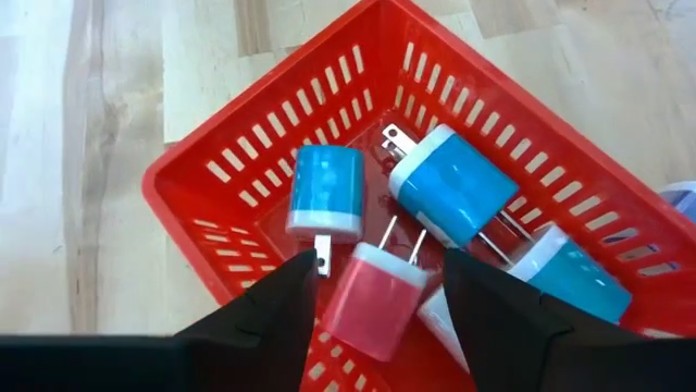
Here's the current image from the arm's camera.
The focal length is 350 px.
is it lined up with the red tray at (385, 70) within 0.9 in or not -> No.
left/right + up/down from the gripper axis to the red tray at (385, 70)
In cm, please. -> Right by 0.4 cm, then up by 5.6 cm.
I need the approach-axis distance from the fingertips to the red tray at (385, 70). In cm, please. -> 6.1 cm.
